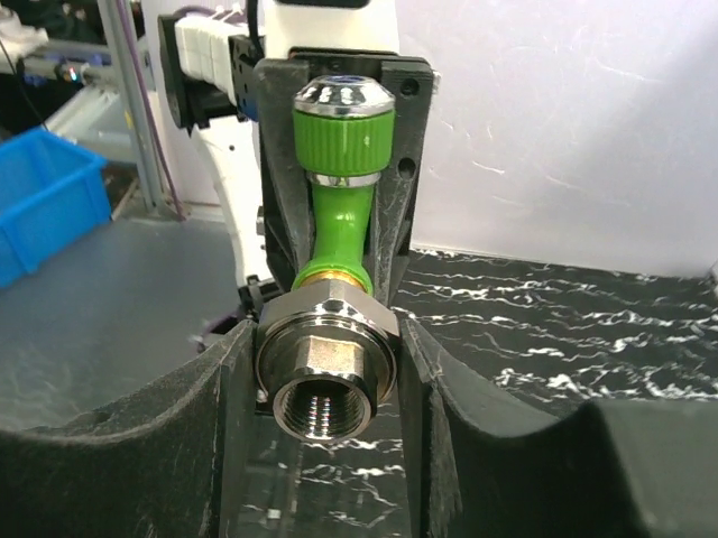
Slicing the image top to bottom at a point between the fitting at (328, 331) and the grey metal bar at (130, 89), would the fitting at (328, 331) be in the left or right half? right
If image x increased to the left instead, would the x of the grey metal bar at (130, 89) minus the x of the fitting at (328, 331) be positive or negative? positive
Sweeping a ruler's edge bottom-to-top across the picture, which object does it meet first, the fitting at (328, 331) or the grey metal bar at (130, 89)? the fitting
